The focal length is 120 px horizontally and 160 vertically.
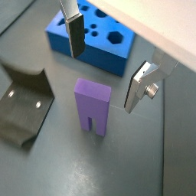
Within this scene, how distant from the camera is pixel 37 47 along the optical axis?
0.369 m

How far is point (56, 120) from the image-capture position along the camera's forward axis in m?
0.263

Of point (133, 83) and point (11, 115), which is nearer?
point (133, 83)

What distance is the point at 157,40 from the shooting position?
2.67 inches

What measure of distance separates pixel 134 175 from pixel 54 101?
20.9cm

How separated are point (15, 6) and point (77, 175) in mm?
499

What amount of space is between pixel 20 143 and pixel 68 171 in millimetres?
92

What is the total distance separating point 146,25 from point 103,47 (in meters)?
0.229

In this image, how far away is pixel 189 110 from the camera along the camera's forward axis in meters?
0.221

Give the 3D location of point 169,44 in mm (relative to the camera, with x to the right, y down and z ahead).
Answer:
(40, -22, 64)

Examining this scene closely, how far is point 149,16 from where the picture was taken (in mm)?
68

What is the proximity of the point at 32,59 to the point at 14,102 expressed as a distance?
0.117 m

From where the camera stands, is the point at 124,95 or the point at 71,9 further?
the point at 124,95

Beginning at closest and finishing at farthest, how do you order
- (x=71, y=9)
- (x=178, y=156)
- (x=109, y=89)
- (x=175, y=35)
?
(x=175, y=35) → (x=71, y=9) → (x=109, y=89) → (x=178, y=156)

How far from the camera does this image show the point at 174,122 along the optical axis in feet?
0.766

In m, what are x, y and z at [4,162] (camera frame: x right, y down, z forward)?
(-0.174, 0.093, 0.227)

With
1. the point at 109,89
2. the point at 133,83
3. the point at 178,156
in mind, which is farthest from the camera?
the point at 178,156

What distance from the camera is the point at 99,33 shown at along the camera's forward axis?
1.029 feet

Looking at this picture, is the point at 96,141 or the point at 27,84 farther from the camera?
the point at 27,84

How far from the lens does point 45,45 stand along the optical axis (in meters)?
0.373

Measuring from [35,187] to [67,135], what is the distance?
8.7 cm

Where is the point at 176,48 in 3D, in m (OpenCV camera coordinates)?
(0.043, -0.020, 0.063)

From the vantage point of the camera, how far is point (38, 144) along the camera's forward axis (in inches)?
9.50
